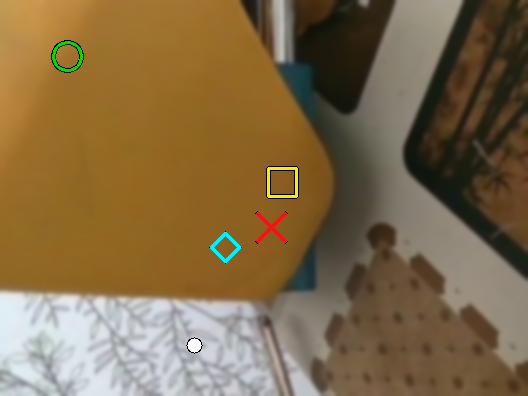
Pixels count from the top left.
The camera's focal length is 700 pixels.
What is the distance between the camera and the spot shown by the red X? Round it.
Around 3 inches
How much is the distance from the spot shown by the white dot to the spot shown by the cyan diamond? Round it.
Around 5 inches
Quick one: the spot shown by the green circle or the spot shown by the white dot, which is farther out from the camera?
The spot shown by the white dot
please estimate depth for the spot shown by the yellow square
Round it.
Around 3 inches
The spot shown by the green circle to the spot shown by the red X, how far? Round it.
Around 1 inch
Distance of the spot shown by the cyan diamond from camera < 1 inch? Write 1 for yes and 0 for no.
0
